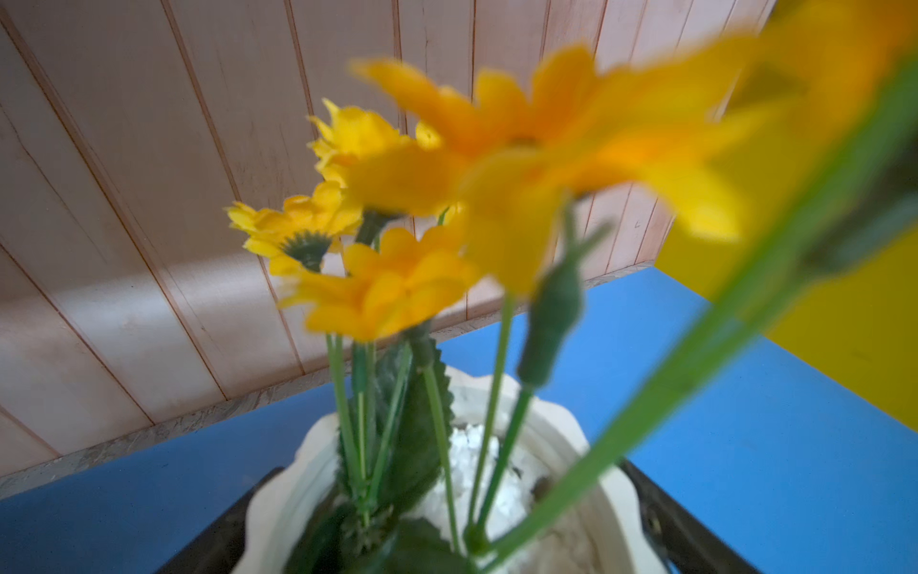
### If the photo were rotated a quarter turn counterclockwise, would the pot at (282,507) end up nearer the bottom or top?
bottom

### Suppose two grippers wait at opposite side edges of the image. Which one, right or left, has the shorter reach to the pot at (282,507)?
left

